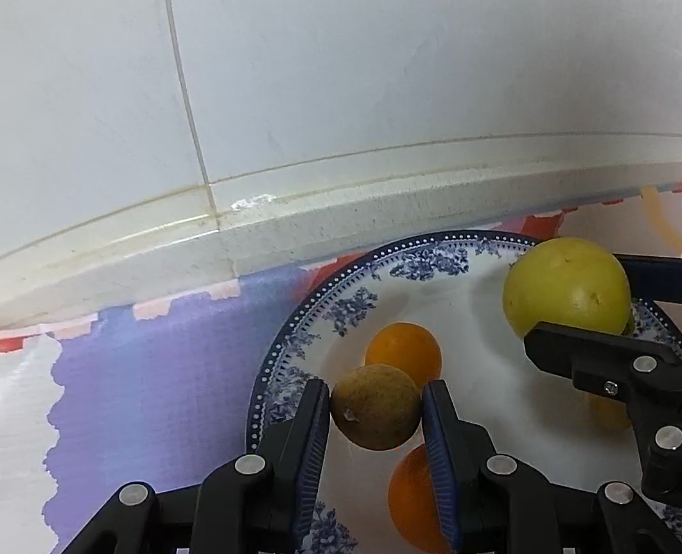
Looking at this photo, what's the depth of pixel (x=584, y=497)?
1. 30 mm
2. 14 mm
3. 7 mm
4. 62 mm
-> 4
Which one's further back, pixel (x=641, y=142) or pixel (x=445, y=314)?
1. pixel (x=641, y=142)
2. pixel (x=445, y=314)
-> 1
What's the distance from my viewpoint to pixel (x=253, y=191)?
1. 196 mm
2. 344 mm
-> 1
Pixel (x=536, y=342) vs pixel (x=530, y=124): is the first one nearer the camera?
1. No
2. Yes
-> 2
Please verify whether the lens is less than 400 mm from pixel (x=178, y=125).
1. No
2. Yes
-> 2
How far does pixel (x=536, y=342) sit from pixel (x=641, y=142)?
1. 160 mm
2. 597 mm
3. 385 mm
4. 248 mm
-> 4
